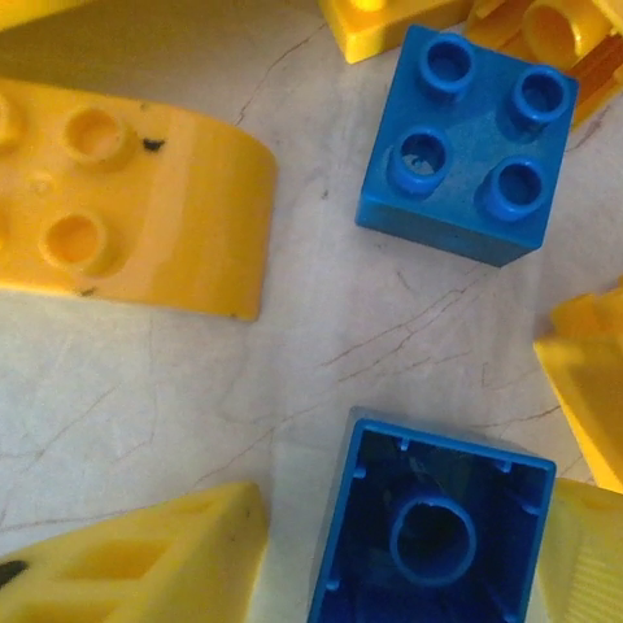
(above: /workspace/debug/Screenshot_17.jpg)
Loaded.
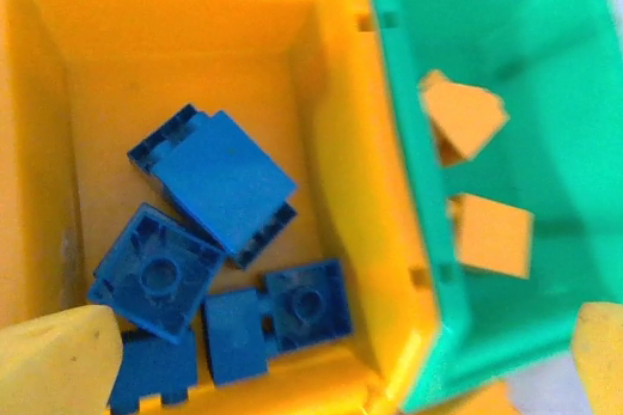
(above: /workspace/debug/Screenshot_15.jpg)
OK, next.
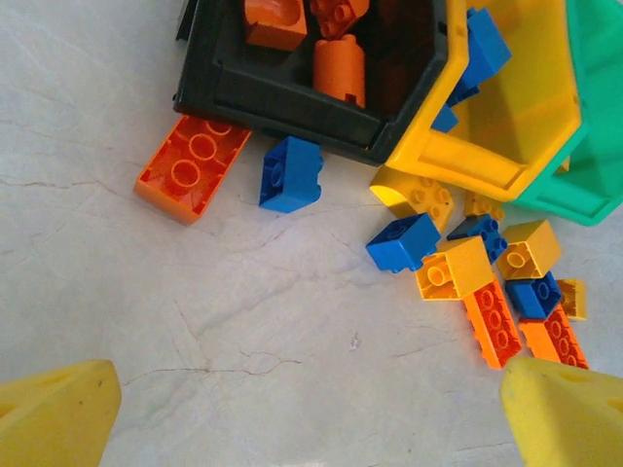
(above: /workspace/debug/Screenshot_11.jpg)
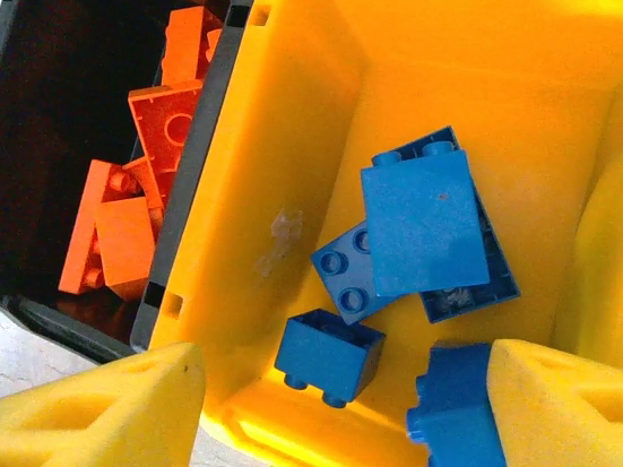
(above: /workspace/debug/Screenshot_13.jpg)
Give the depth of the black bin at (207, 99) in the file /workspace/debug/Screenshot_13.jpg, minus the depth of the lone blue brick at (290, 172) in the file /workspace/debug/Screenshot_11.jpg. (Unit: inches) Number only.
-2.2

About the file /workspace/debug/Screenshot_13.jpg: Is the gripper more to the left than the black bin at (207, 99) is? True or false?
False.

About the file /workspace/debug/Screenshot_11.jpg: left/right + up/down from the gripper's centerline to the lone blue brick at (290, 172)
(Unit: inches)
0.3 left, 0.7 up

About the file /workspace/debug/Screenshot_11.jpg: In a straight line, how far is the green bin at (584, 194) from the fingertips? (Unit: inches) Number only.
12.5

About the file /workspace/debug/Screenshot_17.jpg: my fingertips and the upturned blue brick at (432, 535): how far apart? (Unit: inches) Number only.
0.4

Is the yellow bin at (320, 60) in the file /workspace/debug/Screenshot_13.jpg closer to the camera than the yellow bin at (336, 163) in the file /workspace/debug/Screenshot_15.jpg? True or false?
True.

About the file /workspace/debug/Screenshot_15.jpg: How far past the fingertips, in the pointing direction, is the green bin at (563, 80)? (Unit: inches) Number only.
6.1

